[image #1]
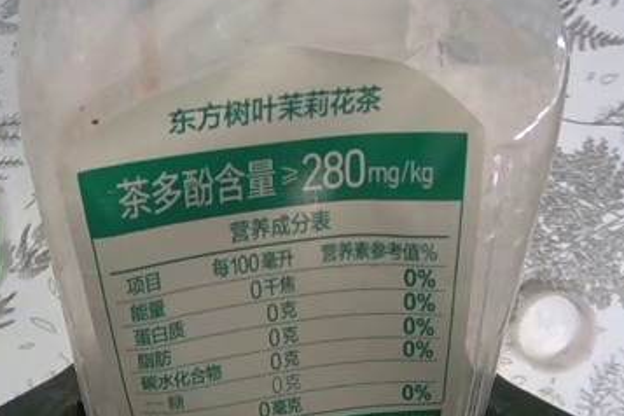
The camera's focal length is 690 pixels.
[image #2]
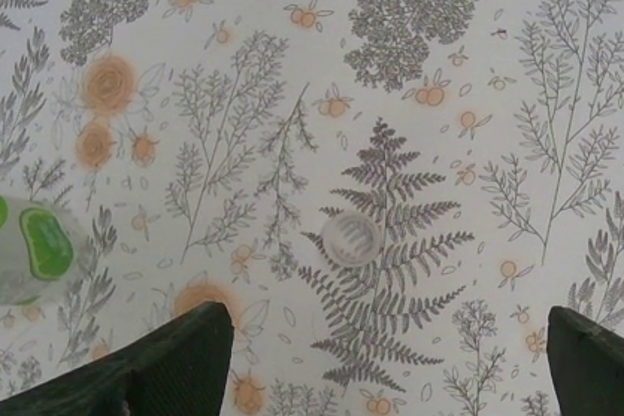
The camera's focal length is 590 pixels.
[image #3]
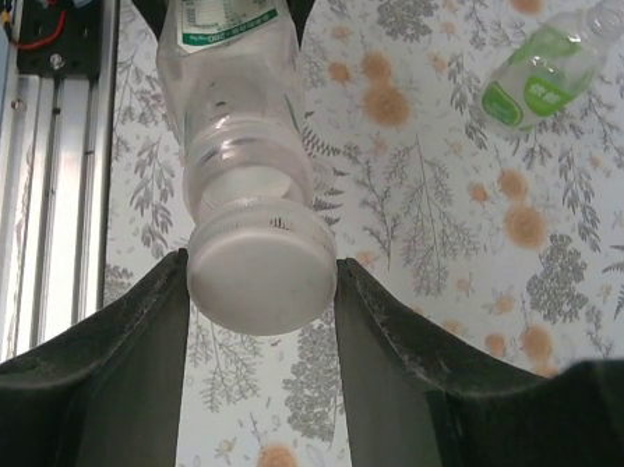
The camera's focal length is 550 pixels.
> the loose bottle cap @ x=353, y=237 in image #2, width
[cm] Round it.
4 cm
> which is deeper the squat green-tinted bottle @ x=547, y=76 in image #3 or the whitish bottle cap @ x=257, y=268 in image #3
the squat green-tinted bottle
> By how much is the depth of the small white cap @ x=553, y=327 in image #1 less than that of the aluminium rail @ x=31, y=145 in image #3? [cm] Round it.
12 cm
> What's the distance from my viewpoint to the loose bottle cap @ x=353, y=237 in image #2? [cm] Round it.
35 cm
